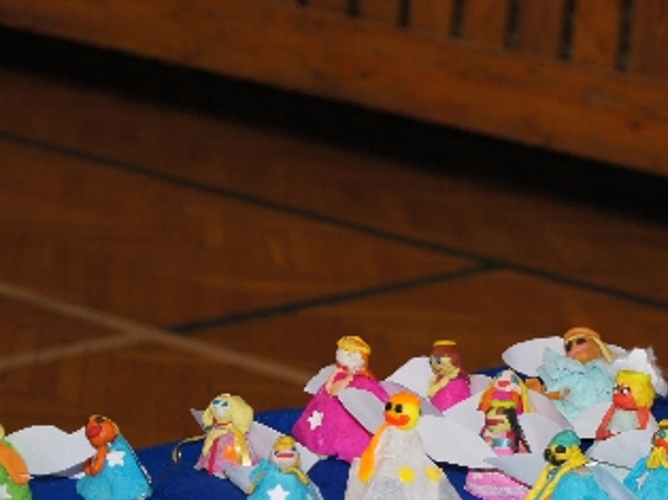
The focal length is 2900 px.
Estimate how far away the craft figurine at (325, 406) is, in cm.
207.8
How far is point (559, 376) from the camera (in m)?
1.908
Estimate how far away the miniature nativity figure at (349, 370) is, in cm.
207.8
